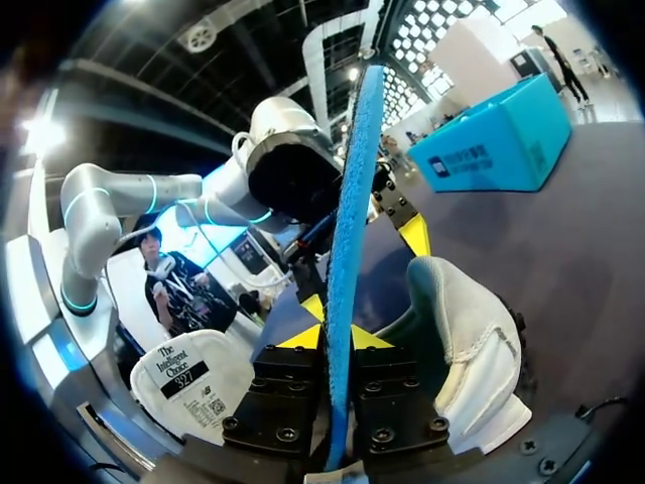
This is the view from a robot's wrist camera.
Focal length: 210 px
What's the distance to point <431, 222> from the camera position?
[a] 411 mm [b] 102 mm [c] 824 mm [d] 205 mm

[a]

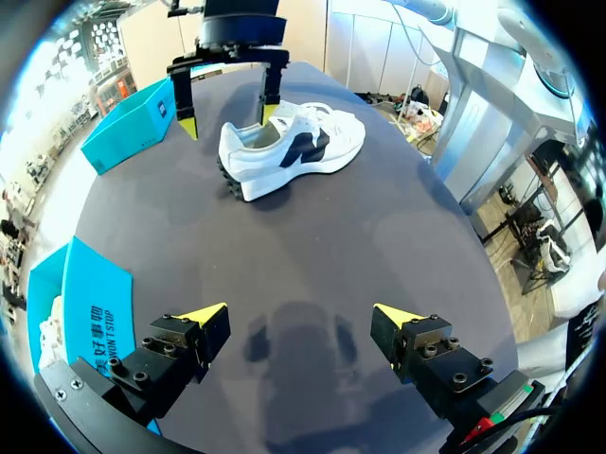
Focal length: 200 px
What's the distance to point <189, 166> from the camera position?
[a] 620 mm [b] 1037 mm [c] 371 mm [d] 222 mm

[c]

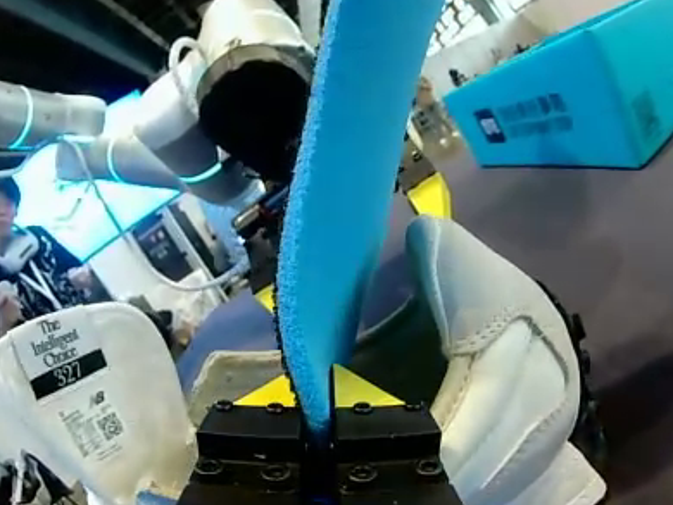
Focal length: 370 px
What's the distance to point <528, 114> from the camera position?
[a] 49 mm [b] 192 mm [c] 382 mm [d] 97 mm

[c]

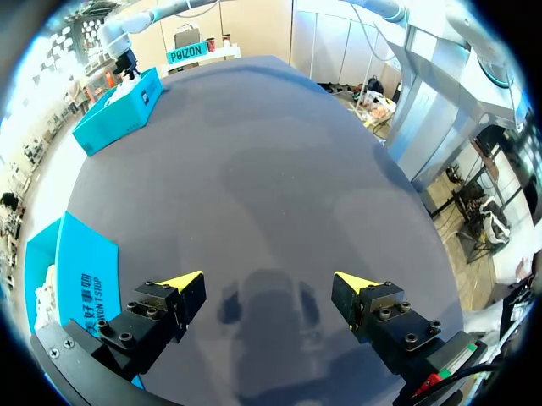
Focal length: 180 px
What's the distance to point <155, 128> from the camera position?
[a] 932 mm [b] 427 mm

[b]

